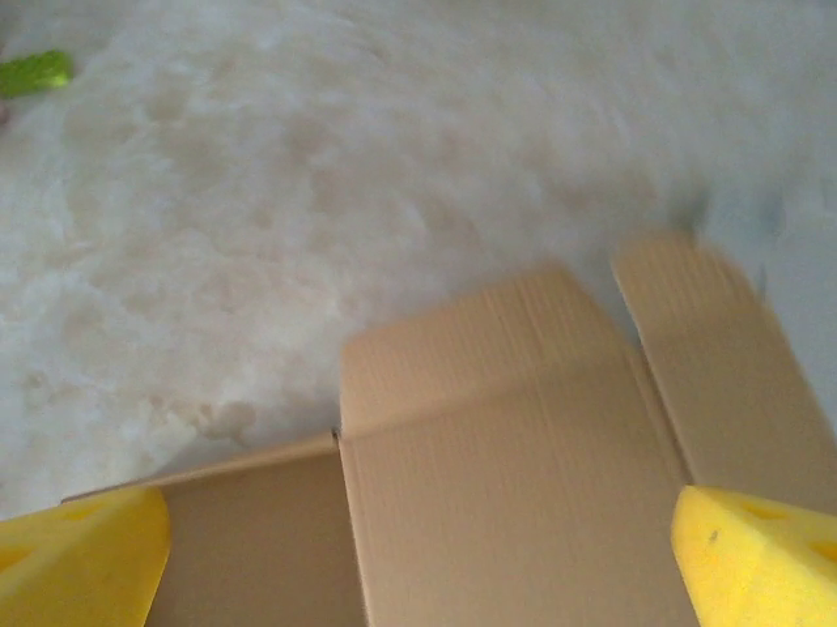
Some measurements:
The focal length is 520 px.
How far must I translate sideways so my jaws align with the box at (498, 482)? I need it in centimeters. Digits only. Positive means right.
+3.5
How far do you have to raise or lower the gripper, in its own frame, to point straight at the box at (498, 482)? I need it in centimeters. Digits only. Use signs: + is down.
+9.1
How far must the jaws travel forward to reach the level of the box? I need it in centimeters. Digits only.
10.3
